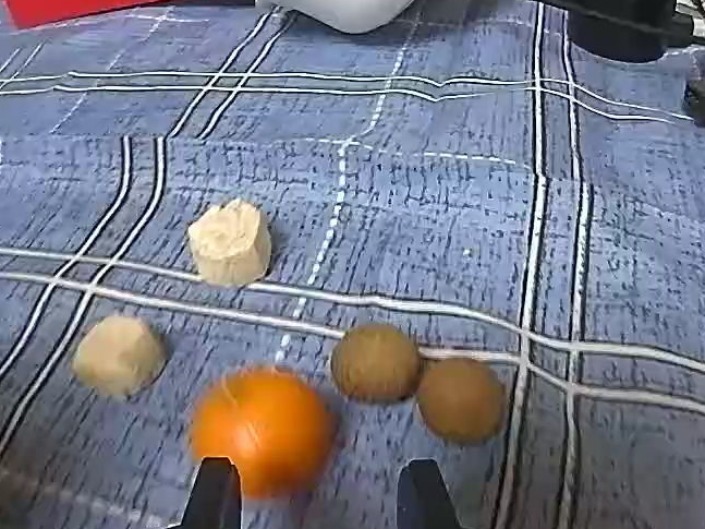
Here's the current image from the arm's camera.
Which way should I push the round brown fruit at <375, 364> to get it closer to the pale cylindrical chunk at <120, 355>: left or right, from the camera's view?

left

Which way in the image would the round brown fruit at <375, 364> need to slide to cover the pale cylindrical chunk, left or right?

left

